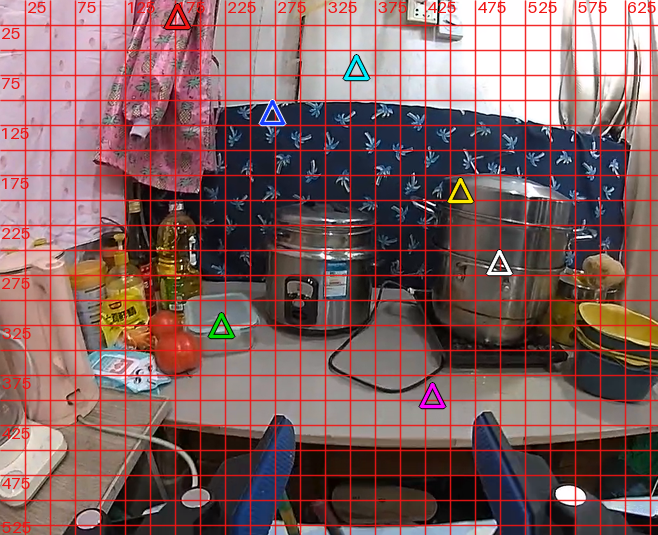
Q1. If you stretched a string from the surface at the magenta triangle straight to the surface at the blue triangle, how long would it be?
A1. Around 0.801 m.

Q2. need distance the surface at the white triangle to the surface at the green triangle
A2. Around 0.534 m.

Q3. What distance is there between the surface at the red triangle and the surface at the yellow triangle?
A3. Around 0.800 m.

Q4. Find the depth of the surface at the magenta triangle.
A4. Around 0.632 m.

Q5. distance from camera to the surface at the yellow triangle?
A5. Around 0.700 m.

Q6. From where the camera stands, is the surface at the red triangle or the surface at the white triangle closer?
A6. The surface at the white triangle.

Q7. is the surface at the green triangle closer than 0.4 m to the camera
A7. No.

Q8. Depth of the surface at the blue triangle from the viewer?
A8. Around 0.985 m.

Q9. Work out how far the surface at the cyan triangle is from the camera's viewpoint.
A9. Around 1.040 m.

